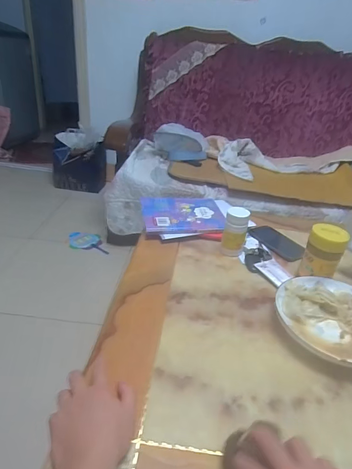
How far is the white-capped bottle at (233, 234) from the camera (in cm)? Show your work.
Edges: (239, 207), (230, 255)
Actual size parallel to the image plane ≈ 11.3 cm
Size in pixels = sqrt((239 - 230)^2 + (255 - 207)^2) = 49 px
Focal length ≈ 330 px
Distance from the camera = focal length * actual size / size in pixels = 330 * 11.3 / 49 = 76.1 cm
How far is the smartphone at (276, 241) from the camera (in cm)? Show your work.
Edges: (249, 228), (299, 259)
Actual size parallel to the image plane ≈ 14.9 cm
Size in pixels = sqrt((299 - 249)^2 + (259 - 228)^2) = 59 px
Distance from the camera = focal length * actual size / size in pixels = 330 * 14.9 / 59 = 83.3 cm
